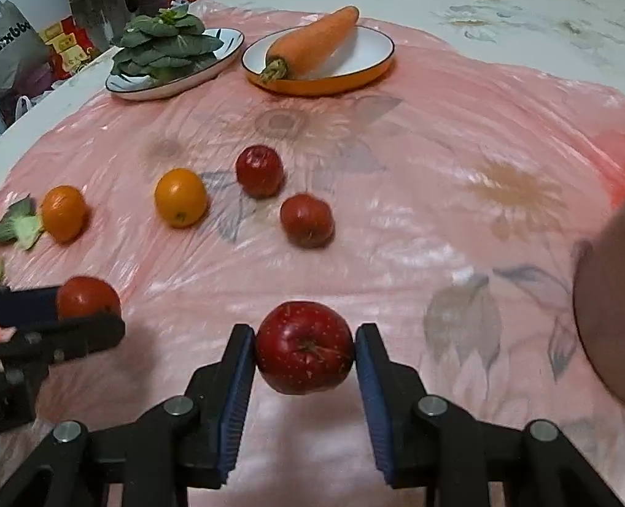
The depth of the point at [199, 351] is 193 millimetres.
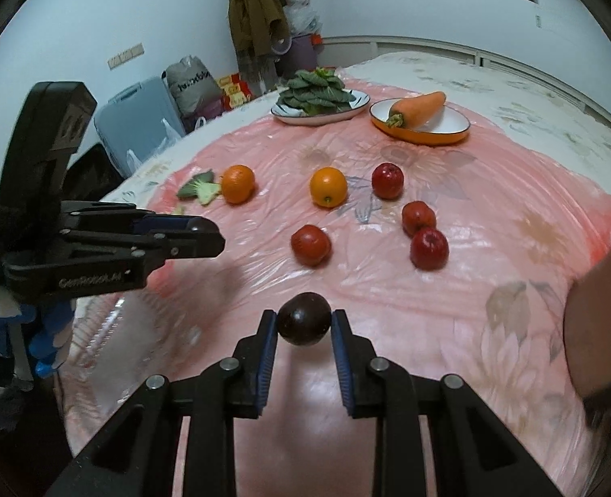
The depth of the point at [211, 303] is 196 millimetres.
